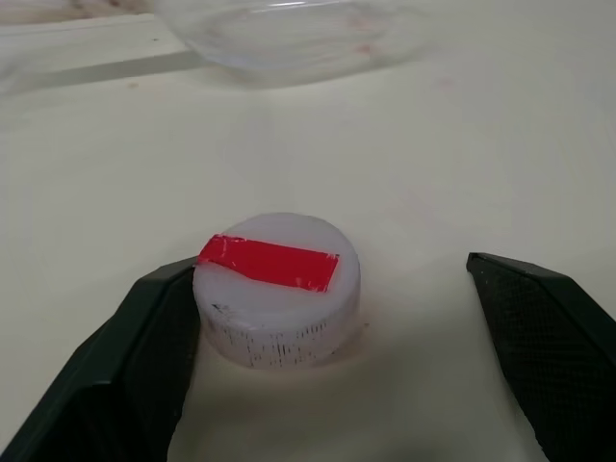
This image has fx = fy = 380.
sensor-to-cap at (x=277, y=288) distance: 8 centimetres.
closer to viewer the point at (x=381, y=282) vs the point at (x=508, y=325): The point at (x=508, y=325).
3D dist the point at (x=399, y=322) to the point at (x=268, y=311): 3 centimetres.
the point at (x=565, y=283) depth (from camera): 7 centimetres.
the point at (x=487, y=370) z-depth: 8 centimetres.
distance between the cap at (x=277, y=288) and the point at (x=508, y=325): 5 centimetres.
the point at (x=503, y=437) to the point at (x=381, y=282) dist: 4 centimetres.
